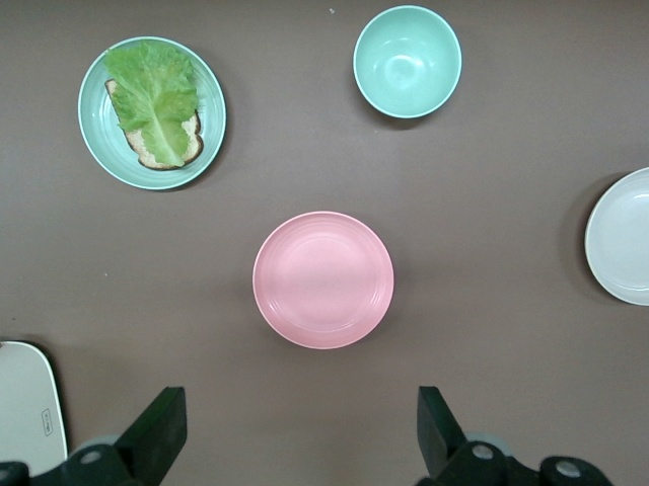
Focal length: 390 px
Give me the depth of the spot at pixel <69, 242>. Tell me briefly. The camera is 575 millimetres from the spot at pixel <69, 242>.
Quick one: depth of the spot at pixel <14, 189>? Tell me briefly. Roughly 565 millimetres from the viewpoint.
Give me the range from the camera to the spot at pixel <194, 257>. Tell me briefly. 576 millimetres.
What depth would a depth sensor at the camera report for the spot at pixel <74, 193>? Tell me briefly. Roughly 565 millimetres from the viewpoint.
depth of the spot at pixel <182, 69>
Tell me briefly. It's about 519 millimetres away.
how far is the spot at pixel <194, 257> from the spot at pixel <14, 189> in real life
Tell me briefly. Just about 277 millimetres.
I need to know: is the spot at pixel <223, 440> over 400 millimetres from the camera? yes
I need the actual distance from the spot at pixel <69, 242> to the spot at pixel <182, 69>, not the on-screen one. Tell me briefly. 302 millimetres or so.
